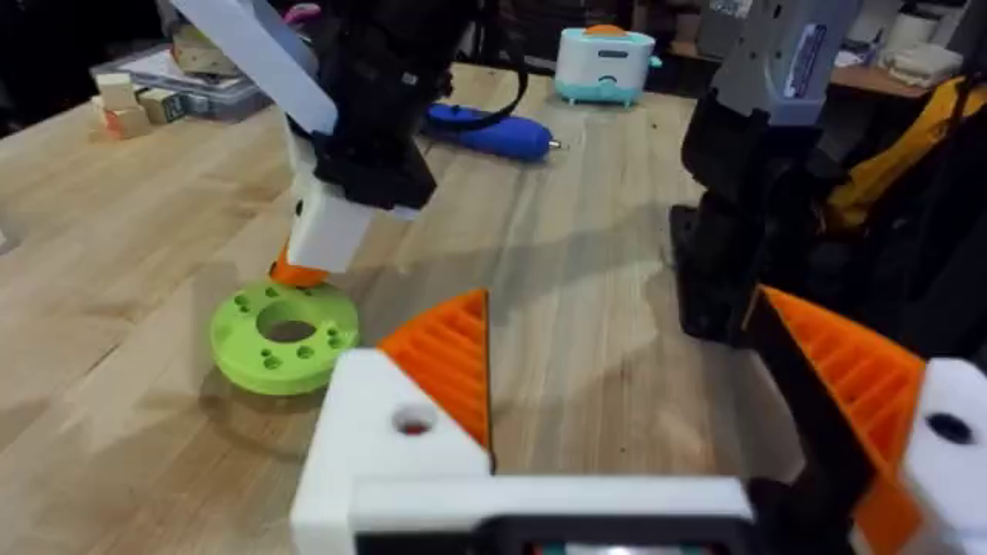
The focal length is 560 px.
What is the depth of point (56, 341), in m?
0.370
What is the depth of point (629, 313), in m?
0.447
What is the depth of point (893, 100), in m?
1.612
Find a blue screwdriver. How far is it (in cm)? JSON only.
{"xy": [515, 139], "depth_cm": 63.3}
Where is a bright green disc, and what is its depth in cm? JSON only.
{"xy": [282, 330], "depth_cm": 37.6}
